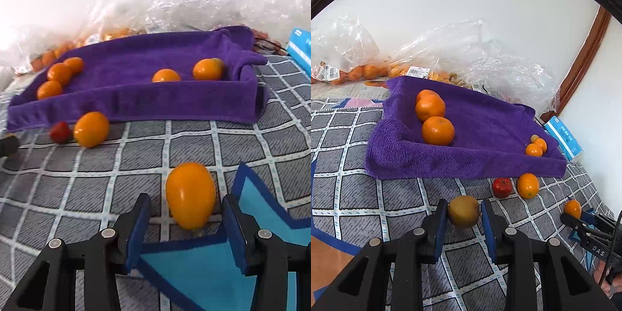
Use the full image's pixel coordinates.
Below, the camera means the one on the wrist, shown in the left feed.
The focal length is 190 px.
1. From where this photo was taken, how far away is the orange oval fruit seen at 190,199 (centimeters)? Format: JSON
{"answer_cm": 9.9}
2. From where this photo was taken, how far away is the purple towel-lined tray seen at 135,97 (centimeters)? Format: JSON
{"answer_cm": 16.9}
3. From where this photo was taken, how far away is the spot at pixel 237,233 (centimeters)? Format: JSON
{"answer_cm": 7.7}
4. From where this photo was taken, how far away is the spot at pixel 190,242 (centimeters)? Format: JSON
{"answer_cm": 10.3}
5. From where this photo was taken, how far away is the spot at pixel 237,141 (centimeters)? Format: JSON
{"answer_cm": 14.8}
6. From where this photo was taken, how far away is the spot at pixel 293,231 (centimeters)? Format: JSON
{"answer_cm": 8.9}
